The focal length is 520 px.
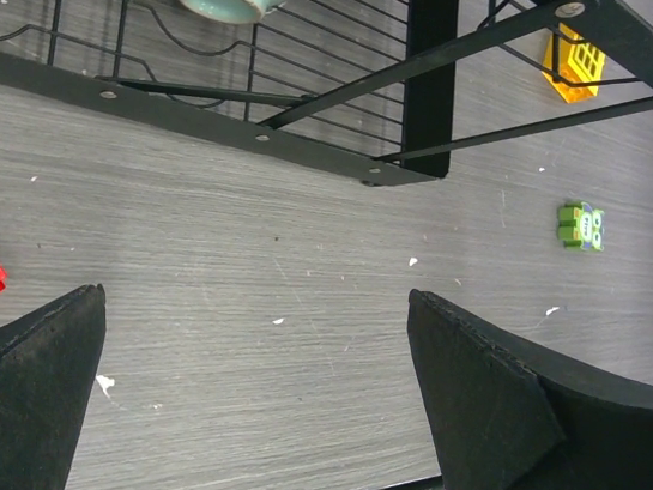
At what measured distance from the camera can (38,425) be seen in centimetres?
9.8

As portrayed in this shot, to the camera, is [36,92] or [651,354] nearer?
[36,92]

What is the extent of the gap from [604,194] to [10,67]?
0.689 meters

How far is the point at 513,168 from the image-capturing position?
57.6 centimetres

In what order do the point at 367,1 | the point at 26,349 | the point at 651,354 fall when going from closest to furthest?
the point at 26,349 → the point at 367,1 → the point at 651,354

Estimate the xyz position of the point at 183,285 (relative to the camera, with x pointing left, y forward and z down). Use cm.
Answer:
(9.4, 33.4, 2.7)

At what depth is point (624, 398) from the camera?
73 millimetres

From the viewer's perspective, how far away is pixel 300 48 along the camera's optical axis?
39.3cm

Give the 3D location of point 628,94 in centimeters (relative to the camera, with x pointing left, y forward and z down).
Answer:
(-40.7, 74.9, -20.6)

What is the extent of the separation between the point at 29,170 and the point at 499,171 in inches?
17.67

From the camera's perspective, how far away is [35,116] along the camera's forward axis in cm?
27.7

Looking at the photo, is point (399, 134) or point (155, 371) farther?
point (399, 134)

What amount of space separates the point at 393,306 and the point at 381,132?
0.491 feet

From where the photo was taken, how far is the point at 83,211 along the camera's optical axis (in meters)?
0.293

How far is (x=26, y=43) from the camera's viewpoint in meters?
0.273

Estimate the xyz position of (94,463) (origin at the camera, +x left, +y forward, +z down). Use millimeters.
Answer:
(139, 295, 130)

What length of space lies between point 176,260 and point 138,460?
0.127 m

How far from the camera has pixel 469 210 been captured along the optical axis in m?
0.526

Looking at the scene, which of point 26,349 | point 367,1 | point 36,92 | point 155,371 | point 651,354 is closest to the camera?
point 26,349

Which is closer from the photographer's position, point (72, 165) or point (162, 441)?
point (72, 165)

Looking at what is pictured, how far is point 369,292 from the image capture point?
17.31 inches

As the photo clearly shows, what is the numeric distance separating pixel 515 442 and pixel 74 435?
0.097m

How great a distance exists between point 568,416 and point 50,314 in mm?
98
